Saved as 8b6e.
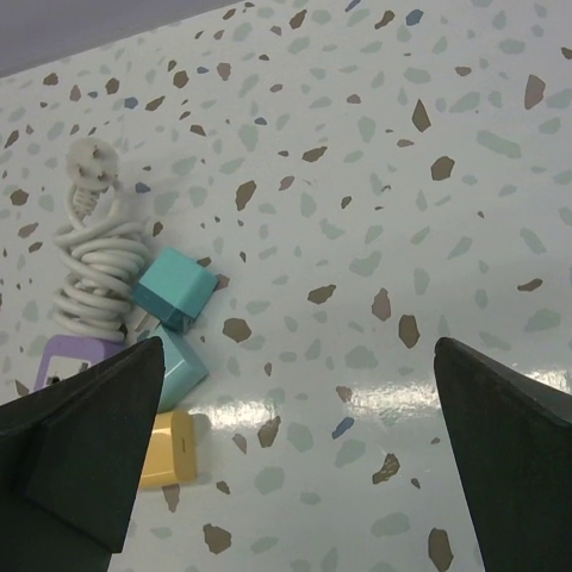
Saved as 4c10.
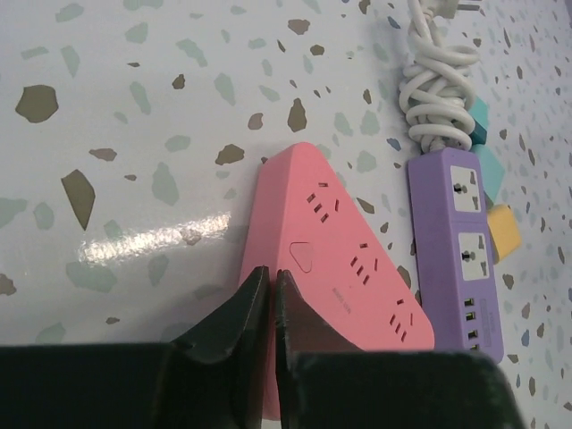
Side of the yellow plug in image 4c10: right.
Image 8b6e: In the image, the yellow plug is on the left.
